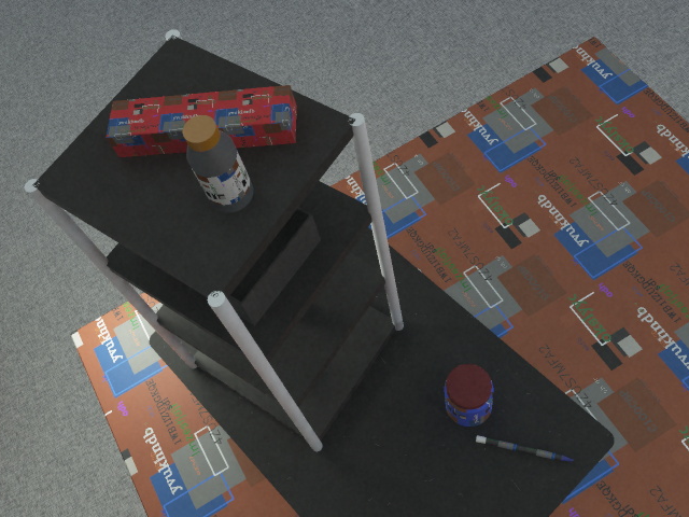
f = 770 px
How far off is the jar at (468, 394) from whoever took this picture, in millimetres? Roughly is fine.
1090
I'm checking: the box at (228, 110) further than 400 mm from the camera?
Yep
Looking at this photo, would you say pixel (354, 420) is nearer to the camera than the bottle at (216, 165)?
Nope
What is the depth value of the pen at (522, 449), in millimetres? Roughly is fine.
1130
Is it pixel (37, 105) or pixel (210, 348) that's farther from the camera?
pixel (37, 105)
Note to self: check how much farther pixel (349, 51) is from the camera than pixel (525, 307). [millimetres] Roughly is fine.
1378
